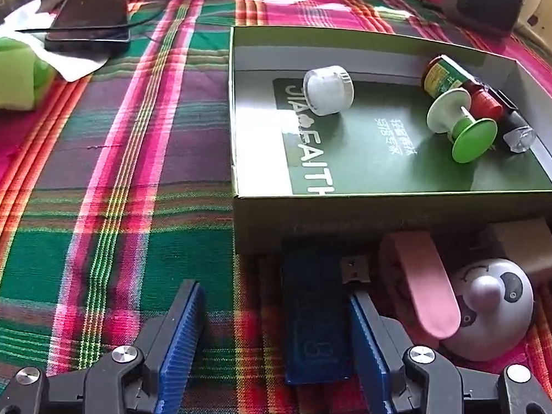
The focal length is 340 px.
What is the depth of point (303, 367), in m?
0.101
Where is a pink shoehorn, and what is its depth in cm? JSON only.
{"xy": [429, 290], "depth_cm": 10.6}
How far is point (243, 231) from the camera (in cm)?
12.0
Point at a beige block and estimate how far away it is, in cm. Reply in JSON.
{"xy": [525, 249], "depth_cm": 12.0}
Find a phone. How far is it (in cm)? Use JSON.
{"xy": [90, 23], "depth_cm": 24.2}
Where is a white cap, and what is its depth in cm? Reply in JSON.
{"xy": [328, 90], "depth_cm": 17.4}
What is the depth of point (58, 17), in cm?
23.6
